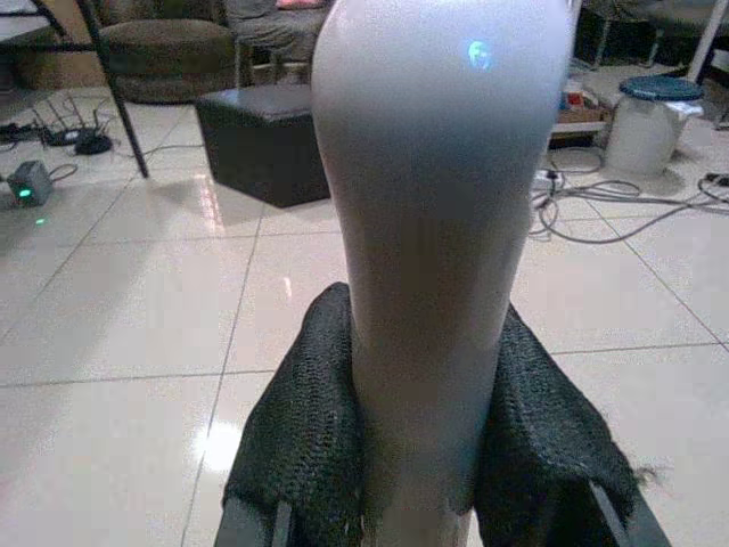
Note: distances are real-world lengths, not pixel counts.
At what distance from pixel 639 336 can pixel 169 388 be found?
0.94m

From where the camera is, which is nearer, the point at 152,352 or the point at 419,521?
the point at 419,521

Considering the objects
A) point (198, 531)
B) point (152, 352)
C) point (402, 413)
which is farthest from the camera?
point (152, 352)

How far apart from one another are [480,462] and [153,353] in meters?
1.00

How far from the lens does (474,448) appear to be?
0.216ft

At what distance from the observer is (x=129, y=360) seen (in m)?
0.94

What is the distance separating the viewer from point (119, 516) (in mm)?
697

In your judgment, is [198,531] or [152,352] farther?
[152,352]

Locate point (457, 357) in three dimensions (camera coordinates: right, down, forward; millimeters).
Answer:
(11, 10, 57)

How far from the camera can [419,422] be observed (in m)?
0.06

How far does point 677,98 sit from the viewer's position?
1305 millimetres

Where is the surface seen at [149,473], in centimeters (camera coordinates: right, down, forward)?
(-35.2, 31.8, 75.0)

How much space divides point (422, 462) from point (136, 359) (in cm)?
100.4

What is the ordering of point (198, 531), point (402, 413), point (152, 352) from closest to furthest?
1. point (402, 413)
2. point (198, 531)
3. point (152, 352)

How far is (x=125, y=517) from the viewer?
695 mm

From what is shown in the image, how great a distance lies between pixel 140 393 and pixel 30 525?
24.5 cm

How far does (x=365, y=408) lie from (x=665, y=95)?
5.244 feet

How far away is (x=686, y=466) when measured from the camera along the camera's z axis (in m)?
0.73

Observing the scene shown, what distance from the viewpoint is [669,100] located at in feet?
4.29

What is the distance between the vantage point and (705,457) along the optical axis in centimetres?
74.3

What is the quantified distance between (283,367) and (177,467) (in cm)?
80.8

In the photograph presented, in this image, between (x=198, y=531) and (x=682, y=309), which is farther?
(x=682, y=309)

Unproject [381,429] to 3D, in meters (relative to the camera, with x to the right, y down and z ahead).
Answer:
(0.002, 0.021, 0.063)
